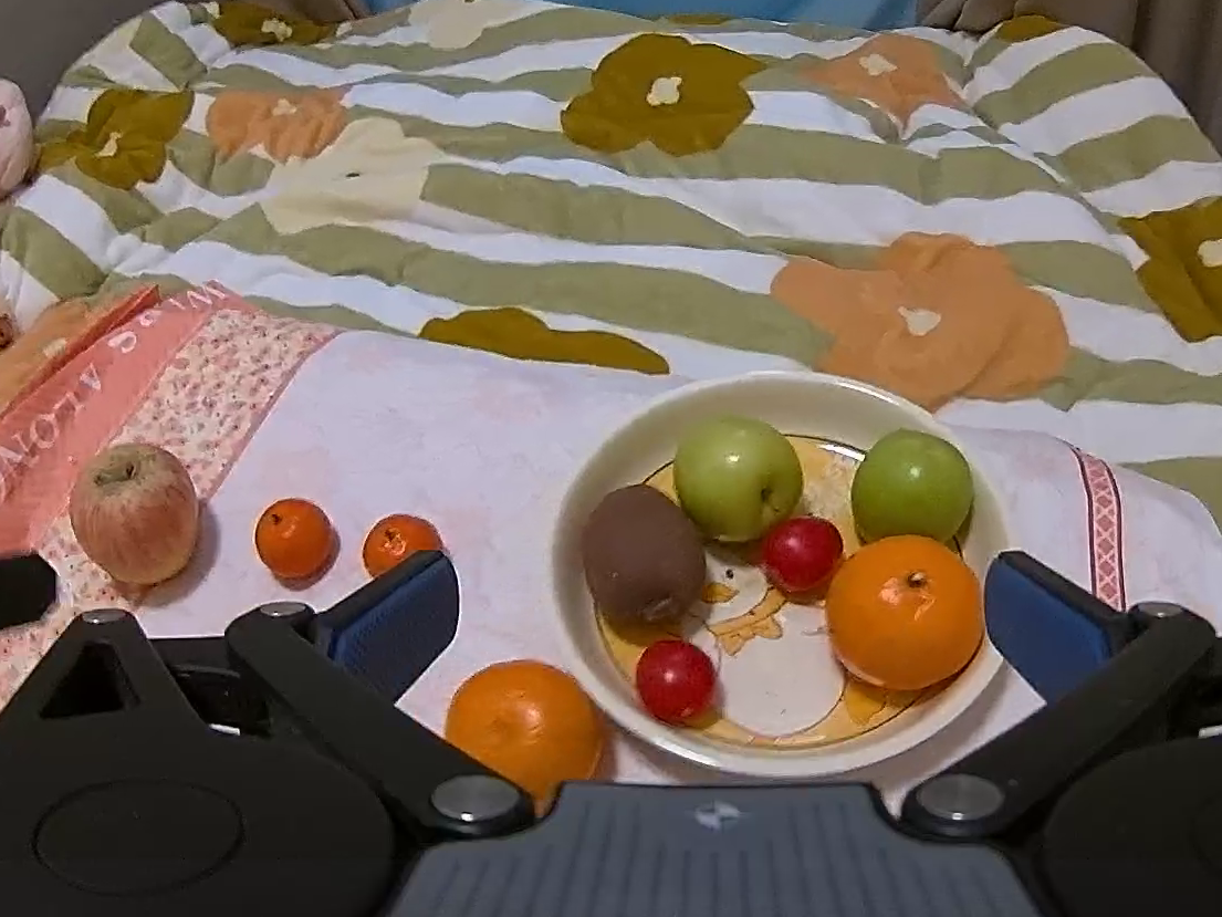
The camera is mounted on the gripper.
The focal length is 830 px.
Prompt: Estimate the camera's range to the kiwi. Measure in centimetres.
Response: Roughly 31.5 cm.

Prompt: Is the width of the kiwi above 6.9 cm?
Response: No.

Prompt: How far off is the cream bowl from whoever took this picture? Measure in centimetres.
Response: Roughly 39.3 cm.

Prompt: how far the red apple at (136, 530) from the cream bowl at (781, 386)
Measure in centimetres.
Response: Roughly 31.7 cm.

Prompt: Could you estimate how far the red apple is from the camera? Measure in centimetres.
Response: Roughly 30.7 cm.

